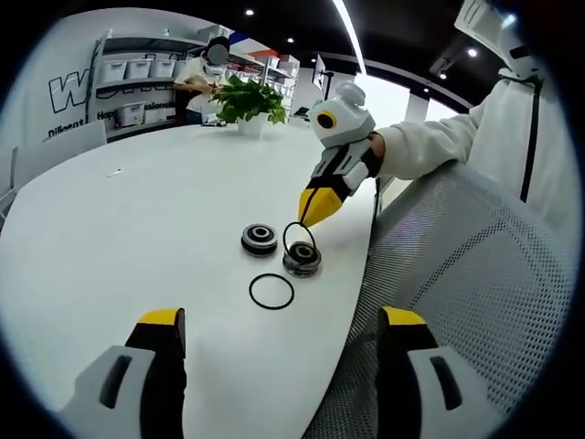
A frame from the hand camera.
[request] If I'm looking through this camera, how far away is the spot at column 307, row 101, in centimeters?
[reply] The spot at column 307, row 101 sits about 479.1 cm away.
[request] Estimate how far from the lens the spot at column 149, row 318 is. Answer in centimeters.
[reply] The depth is 7.3 cm.
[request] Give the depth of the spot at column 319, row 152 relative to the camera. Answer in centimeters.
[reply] Approximately 77.9 cm.
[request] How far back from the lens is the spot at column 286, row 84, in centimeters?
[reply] Depth: 370.4 cm.
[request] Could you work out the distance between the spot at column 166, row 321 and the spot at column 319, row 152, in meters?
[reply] Best guess: 0.810 m.
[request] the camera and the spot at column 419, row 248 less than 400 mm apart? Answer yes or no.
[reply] yes
